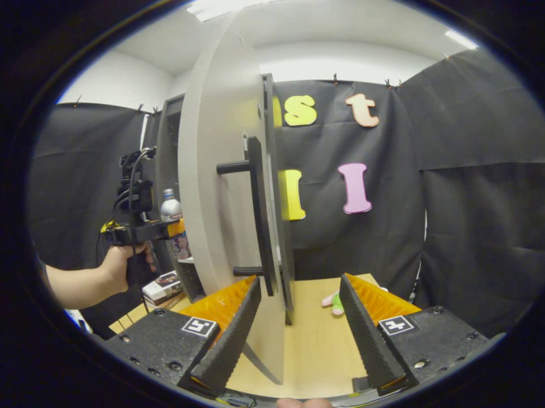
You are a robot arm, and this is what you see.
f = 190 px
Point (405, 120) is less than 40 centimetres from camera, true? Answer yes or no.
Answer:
no
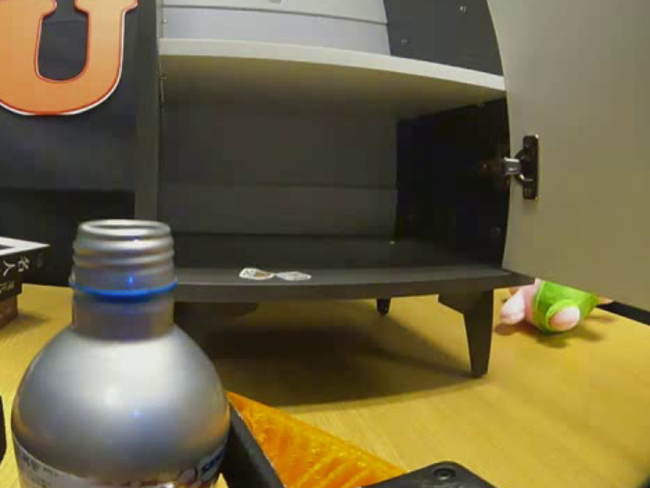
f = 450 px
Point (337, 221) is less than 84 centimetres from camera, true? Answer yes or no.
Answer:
yes
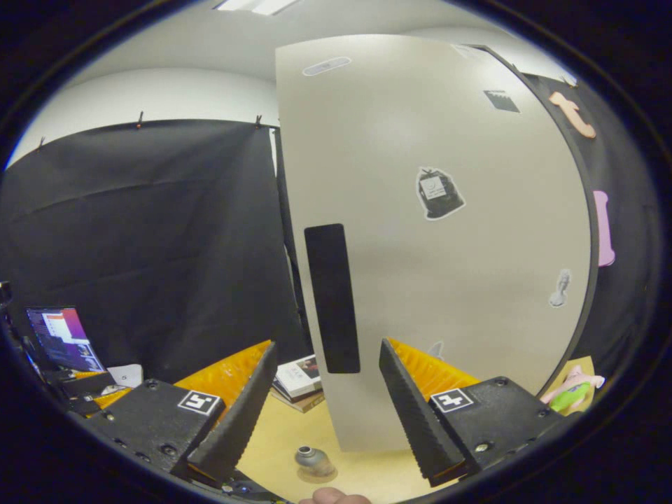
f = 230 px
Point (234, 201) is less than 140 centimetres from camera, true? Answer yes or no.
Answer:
yes
